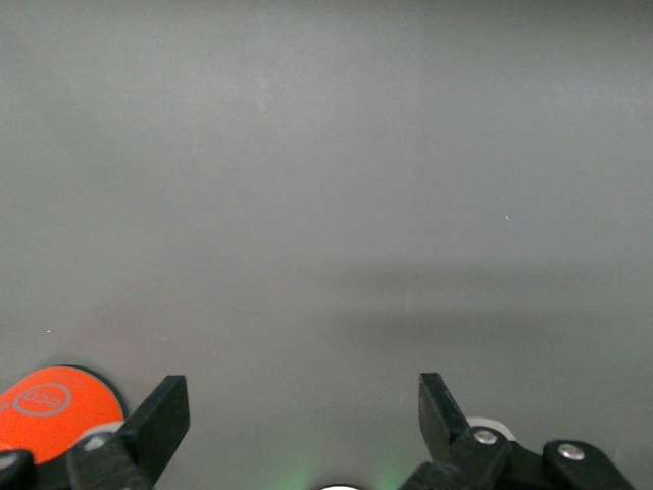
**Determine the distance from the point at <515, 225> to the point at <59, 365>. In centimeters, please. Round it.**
74

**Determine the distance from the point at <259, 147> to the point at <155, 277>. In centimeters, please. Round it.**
25

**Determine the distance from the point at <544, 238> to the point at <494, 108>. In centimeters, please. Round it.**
20

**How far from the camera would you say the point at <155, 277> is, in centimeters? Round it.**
60

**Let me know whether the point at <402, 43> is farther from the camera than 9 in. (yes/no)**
Yes.

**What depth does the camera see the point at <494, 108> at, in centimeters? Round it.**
53

